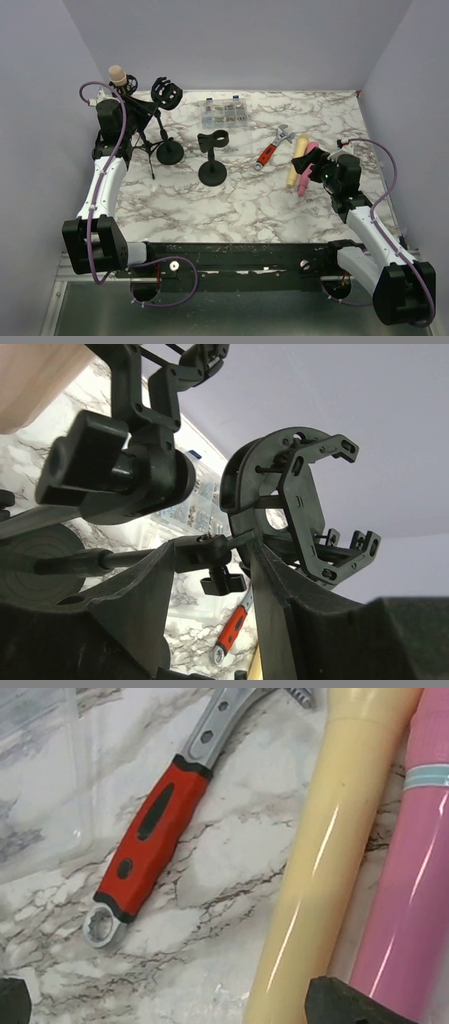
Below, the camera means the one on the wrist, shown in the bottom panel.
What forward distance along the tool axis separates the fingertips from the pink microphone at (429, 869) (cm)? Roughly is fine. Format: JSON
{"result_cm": 7}
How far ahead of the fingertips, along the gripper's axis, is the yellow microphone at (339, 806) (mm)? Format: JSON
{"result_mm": 108}
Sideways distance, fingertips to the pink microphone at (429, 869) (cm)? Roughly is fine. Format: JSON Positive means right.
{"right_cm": 10}
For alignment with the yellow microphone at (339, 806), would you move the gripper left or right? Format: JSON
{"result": "right"}
